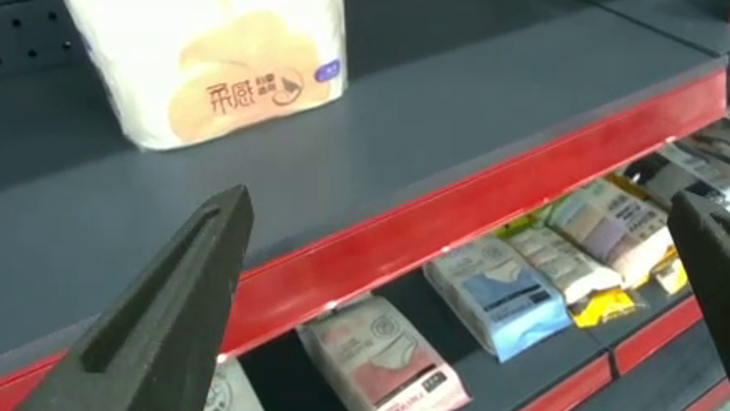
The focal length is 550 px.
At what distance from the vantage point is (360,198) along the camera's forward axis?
327 mm

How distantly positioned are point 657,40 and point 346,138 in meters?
0.300

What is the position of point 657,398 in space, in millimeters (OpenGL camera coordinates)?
(592, -390, -1025)

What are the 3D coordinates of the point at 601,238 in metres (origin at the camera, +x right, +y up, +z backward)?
(0.358, -0.050, -0.789)

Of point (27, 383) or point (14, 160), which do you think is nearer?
point (27, 383)

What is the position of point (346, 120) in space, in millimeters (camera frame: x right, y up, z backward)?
(-11, 60, -399)

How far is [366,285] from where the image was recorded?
334 millimetres

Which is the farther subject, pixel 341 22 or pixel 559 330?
pixel 559 330

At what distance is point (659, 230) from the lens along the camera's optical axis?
0.746m

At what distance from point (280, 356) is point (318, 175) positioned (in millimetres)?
471

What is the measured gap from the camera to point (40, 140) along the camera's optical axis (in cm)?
41.2

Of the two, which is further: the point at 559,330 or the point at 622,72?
the point at 559,330

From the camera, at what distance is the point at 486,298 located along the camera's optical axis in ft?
2.398

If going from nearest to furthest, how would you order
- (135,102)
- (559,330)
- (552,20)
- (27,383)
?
(27,383), (135,102), (552,20), (559,330)

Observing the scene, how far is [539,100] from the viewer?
0.395 meters

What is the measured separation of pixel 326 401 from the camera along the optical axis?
69.7cm

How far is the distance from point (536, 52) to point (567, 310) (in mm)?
416

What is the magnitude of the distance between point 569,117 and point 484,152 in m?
0.076

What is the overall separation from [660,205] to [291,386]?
1.973 ft

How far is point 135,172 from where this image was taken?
373 millimetres

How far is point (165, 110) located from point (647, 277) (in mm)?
685

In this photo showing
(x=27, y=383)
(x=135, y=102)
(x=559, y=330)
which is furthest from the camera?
(x=559, y=330)

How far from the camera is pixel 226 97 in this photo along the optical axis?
0.379 m
